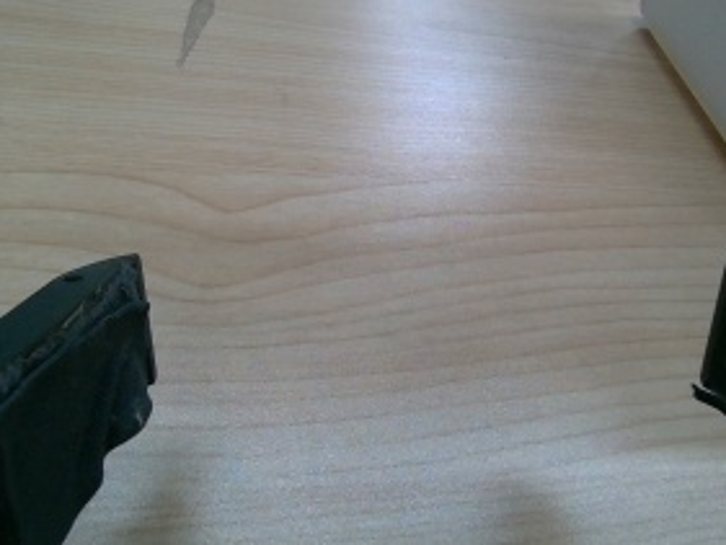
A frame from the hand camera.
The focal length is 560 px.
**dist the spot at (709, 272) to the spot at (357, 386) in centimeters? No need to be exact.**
It comes to 11 cm.

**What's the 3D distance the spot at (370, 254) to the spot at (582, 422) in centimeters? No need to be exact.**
My estimate is 6 cm.

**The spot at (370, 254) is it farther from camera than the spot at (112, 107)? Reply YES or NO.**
NO.

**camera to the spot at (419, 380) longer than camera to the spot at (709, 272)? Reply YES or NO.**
NO.

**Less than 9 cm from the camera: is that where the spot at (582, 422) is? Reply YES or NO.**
NO.

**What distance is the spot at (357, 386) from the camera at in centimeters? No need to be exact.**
The camera is 12 cm from the spot at (357, 386).

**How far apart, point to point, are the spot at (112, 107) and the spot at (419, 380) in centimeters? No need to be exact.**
I'd say 12 cm.

